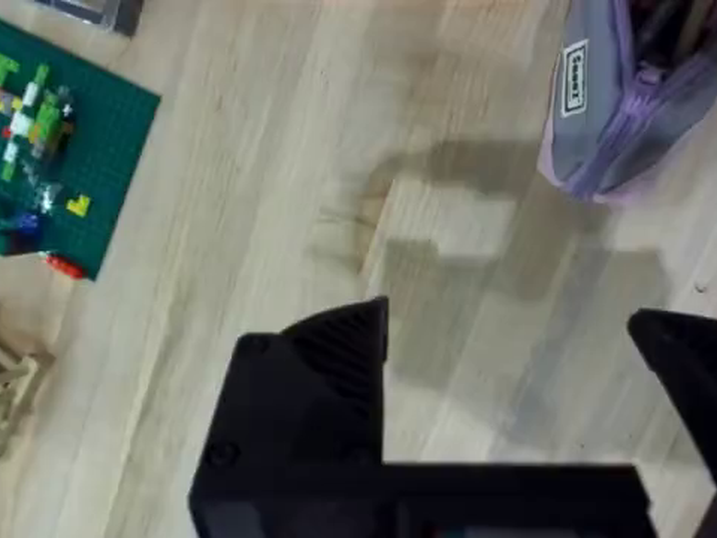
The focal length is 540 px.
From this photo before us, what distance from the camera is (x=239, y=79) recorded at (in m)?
0.42

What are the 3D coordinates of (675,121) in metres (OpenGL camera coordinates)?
(0.172, 0.080, -0.287)

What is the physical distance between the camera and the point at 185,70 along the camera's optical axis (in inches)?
16.88

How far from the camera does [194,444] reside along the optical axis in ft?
1.52

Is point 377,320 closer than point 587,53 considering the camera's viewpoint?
Yes

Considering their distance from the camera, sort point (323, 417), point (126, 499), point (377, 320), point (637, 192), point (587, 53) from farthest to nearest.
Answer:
1. point (126, 499)
2. point (637, 192)
3. point (587, 53)
4. point (377, 320)
5. point (323, 417)

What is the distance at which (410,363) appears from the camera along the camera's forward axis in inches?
16.07

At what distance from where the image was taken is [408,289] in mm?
402

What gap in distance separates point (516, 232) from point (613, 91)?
0.12 metres

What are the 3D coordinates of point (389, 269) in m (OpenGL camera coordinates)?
(0.023, -0.001, -0.404)

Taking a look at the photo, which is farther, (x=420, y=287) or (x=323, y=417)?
(x=420, y=287)

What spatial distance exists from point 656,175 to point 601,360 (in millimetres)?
131

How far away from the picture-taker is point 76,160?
1.508 ft

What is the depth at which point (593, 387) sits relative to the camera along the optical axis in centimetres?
37.7

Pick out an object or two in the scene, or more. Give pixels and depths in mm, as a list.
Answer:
- baseplate [111, 138]: 450 mm

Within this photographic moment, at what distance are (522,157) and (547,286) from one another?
0.09 meters

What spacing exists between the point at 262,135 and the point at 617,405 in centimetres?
32.7

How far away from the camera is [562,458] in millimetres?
389
